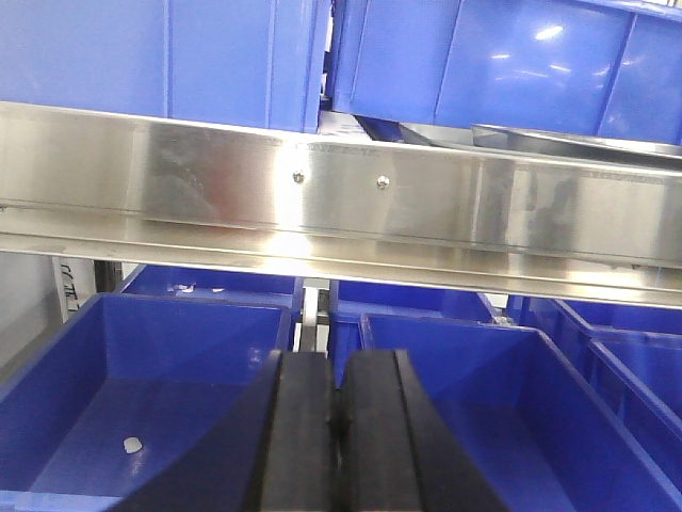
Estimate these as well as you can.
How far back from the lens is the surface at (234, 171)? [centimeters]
34.7 cm

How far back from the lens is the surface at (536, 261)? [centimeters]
38.2 cm

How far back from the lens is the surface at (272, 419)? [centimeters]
9.1 cm

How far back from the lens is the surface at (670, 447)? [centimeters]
76.4 cm

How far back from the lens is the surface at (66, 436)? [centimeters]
81.7 cm

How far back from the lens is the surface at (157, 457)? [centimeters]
80.9 cm

